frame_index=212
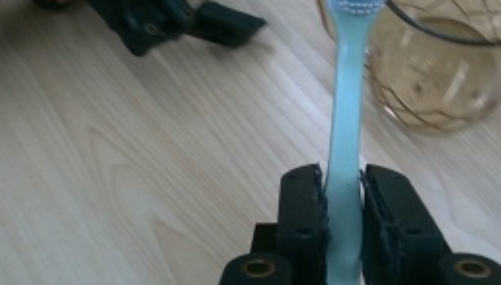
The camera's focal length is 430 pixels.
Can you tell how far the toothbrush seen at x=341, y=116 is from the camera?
Approx. 10.0cm.
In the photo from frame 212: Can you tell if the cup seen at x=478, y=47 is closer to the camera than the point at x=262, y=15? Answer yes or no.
Yes.
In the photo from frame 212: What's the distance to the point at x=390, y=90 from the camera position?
Approx. 22.3cm.
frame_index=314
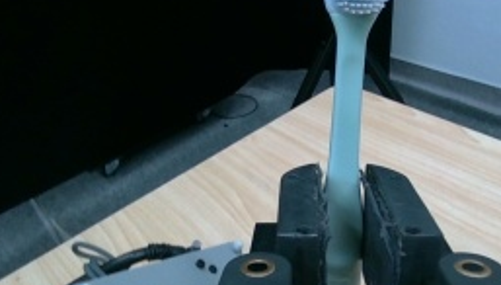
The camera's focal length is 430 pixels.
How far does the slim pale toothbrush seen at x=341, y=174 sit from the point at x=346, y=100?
Approx. 1.8cm.
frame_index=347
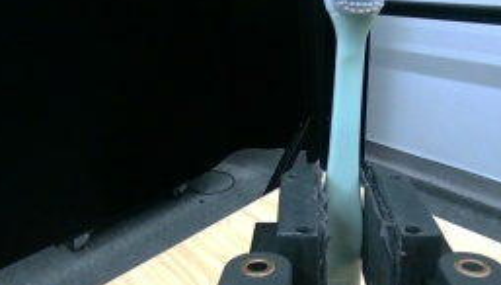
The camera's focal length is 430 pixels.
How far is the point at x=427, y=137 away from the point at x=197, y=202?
Approx. 94.2cm.
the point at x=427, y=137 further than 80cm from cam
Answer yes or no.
Yes.
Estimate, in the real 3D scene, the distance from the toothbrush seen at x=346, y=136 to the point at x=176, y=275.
Approx. 38.0cm.
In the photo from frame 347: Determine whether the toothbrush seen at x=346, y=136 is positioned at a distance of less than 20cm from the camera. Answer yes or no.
Yes.
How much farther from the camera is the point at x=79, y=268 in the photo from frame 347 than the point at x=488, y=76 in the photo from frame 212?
126.9cm.
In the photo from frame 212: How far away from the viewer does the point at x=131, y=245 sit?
Approx. 24.1cm.
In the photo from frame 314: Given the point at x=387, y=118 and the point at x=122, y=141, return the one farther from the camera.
The point at x=122, y=141.
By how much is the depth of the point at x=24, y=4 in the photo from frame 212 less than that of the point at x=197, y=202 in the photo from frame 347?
139.9cm.
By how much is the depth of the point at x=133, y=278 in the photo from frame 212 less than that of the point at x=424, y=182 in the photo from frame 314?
15.7cm.
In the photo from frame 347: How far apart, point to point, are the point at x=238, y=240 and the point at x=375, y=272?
Approx. 40.6cm.
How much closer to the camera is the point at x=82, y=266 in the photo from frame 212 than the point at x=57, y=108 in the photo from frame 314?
106.1cm.
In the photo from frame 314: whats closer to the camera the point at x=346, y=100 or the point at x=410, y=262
The point at x=410, y=262.
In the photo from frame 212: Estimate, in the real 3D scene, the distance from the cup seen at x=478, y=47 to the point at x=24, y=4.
Approx. 29.0cm.
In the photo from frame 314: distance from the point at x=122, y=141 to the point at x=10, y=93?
Approx. 34.9cm.
